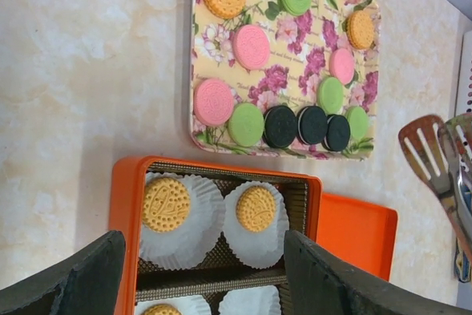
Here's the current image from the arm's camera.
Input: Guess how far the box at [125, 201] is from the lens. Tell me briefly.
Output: It's about 263 millimetres away.
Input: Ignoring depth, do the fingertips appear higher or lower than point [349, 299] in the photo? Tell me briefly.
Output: In the photo, the fingertips appear higher than point [349, 299].
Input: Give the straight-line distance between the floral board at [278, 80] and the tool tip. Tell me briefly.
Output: approx 287 millimetres
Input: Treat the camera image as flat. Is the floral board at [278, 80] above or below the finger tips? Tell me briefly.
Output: In the camera image, the floral board at [278, 80] is above the finger tips.
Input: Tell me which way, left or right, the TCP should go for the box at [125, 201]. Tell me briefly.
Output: It's left for the box at [125, 201].
